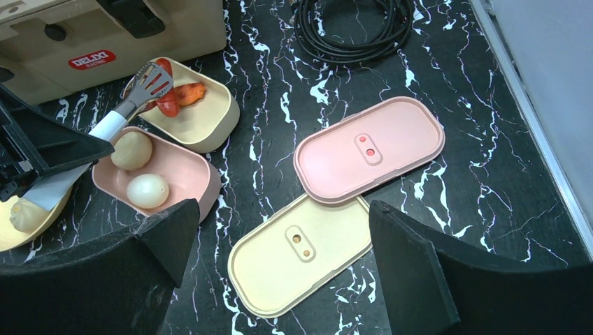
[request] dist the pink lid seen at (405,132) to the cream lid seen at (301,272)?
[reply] 8.5 inches
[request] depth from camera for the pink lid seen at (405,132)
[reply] 15.1 inches
